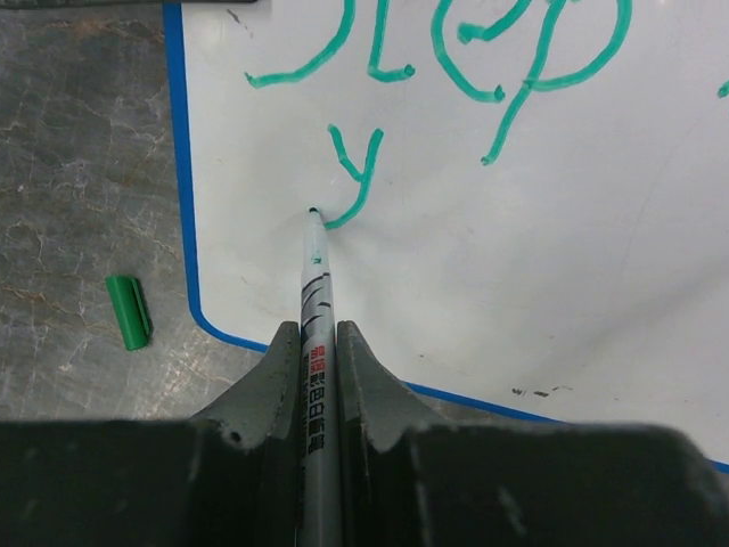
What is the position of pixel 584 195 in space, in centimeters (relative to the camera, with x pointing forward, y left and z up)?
(15.9, -6.8, 2.4)

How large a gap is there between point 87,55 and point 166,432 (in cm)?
32.2

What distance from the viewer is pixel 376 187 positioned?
0.17 metres

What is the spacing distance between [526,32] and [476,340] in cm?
11.9

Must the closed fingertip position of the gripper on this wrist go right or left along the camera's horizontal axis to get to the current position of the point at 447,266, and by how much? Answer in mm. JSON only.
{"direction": "right", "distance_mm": 43}

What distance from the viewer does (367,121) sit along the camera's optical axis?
154 mm

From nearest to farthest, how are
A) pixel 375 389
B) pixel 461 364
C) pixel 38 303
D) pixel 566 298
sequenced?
1. pixel 375 389
2. pixel 566 298
3. pixel 461 364
4. pixel 38 303

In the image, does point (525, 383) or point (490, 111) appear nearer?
point (490, 111)

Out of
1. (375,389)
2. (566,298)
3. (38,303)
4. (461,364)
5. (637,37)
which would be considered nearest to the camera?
(375,389)

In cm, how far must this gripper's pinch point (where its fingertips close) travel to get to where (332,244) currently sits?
5.0

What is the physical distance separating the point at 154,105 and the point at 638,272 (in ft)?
0.84

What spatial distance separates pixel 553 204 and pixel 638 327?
2.58 inches

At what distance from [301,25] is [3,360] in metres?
0.25

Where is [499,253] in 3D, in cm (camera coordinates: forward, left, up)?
(17.8, -4.7, 0.7)

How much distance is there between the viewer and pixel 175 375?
0.853ft

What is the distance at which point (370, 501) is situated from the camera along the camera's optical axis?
4.4 cm

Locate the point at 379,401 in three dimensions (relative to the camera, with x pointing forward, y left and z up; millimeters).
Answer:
(84, -3, -22)

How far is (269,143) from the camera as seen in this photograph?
0.541ft

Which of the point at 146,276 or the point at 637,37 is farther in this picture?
the point at 146,276

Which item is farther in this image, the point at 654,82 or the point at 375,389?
the point at 654,82

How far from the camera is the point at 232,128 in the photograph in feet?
0.54

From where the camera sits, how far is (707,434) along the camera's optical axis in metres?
0.22

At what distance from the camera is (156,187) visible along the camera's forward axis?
271 mm

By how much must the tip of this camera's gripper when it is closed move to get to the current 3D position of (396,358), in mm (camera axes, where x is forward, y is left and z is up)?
(76, -27, -21)

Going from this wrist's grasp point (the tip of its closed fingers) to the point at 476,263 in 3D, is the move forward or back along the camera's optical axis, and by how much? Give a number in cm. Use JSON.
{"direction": "forward", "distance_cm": 3.4}

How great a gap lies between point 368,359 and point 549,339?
11.9cm

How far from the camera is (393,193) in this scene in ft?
0.56
